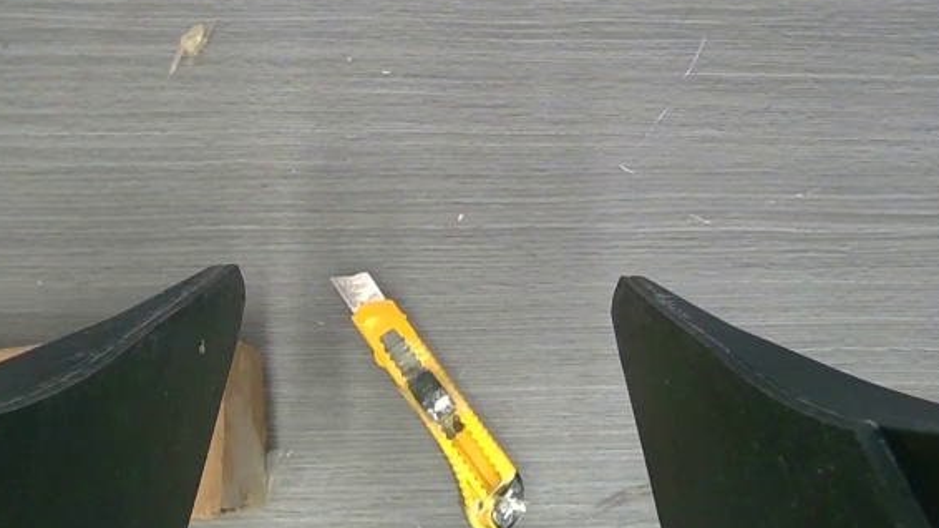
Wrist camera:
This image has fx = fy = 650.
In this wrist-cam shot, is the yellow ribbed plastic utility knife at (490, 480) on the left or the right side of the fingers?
right
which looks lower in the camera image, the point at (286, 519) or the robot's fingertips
the point at (286, 519)
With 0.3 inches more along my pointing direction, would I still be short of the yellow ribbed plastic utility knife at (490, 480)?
yes
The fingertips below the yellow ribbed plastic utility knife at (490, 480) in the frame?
no
